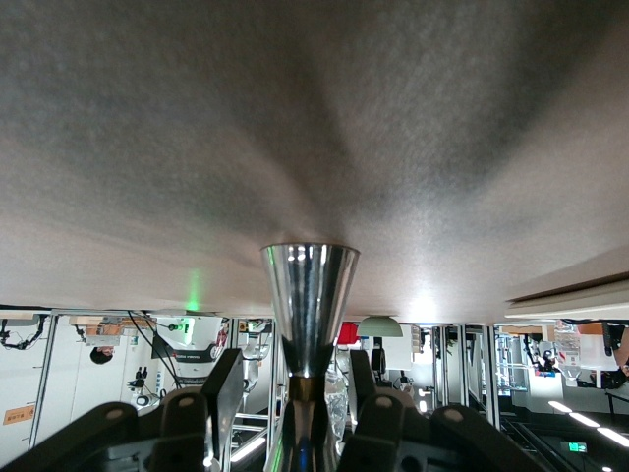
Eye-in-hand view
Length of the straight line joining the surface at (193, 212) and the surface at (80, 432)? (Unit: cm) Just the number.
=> 6.5
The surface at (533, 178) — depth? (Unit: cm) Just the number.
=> 7.2
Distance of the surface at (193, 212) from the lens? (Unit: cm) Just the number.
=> 10.1
